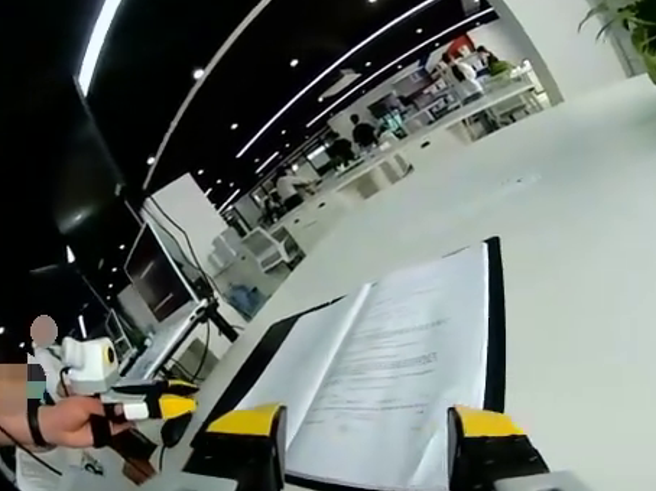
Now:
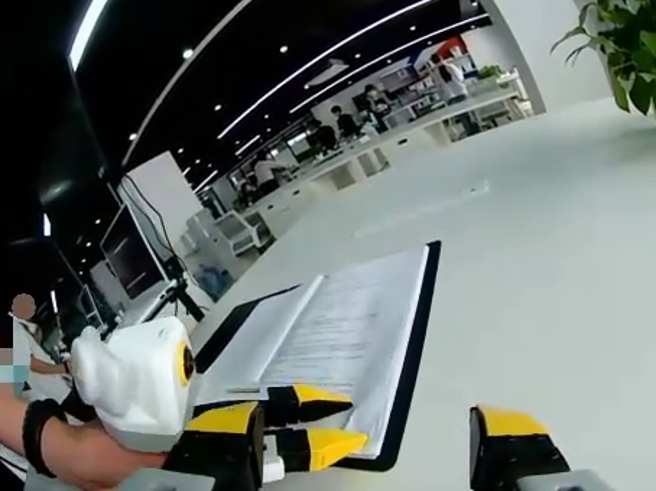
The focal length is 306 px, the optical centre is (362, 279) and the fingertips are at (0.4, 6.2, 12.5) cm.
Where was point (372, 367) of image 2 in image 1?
[447, 383]
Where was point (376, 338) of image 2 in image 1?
[446, 349]
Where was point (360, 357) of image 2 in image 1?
[430, 372]
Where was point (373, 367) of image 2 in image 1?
[449, 383]
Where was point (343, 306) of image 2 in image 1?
[400, 316]
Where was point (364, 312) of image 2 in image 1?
[427, 321]
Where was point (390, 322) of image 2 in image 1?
[460, 330]
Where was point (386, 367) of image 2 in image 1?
[465, 382]
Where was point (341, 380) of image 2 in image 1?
[411, 401]
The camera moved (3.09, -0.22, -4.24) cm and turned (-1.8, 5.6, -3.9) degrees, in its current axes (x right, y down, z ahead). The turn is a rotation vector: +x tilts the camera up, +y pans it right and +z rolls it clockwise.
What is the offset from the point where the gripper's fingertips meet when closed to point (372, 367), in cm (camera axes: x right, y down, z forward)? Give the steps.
Match in image 1: (447, 383)
Lens distortion: too large to triangulate
Estimated depth: about 26.9 cm
Right of the camera: about 0.9 cm
Down from the camera: about 8.0 cm
Offset = (right, down, depth) - fingertips = (0.9, 8.0, 26.9) - (0.4, 6.2, 12.5) = (0.5, 1.8, 14.4) cm
If I closed now, would that point be between the fingertips? no
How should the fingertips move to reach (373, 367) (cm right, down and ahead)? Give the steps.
Match in image 1: (449, 383)
Lens distortion: too large to triangulate
Estimated depth: about 26.5 cm
Right of the camera: about 1.0 cm
Down from the camera: about 7.9 cm
Offset = (right, down, depth) - fingertips = (1.0, 7.9, 26.5) - (0.4, 6.2, 12.5) = (0.6, 1.7, 14.0) cm
If I closed now, would that point be between the fingertips? no
